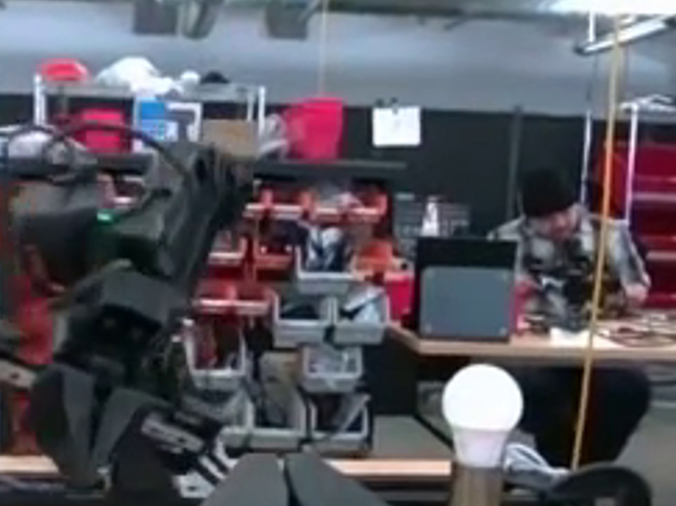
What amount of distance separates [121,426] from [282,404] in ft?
5.912

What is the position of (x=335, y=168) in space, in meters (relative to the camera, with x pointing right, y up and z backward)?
(-0.018, 0.209, -2.328)

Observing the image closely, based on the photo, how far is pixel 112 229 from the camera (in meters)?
0.590

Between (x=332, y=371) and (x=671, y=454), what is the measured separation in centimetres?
176.1

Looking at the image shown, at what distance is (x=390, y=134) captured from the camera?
415.5 centimetres

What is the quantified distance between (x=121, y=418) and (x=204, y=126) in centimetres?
186.1

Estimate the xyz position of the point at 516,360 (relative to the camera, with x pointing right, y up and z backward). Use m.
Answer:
(0.409, -0.258, -2.213)

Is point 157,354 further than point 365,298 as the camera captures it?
No

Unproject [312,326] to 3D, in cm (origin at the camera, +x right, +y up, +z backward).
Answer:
(-6.8, -18.2, -222.0)

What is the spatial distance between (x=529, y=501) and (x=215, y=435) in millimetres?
339

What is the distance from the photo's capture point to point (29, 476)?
73.8 centimetres

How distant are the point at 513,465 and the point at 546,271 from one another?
1.975 meters

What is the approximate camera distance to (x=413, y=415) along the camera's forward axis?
8.667 ft

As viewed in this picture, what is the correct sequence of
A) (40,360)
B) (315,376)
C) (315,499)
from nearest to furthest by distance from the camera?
(315,499) → (40,360) → (315,376)

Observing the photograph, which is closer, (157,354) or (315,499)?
(315,499)

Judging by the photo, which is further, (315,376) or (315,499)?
(315,376)

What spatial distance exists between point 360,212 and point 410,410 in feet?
2.133

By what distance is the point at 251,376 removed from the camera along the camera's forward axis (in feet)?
7.443

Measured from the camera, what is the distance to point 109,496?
2.367 feet

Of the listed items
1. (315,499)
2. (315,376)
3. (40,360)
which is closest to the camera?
(315,499)

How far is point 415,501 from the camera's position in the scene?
784mm

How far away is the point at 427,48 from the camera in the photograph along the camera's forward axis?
4745 millimetres

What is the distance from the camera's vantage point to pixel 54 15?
4.581 metres
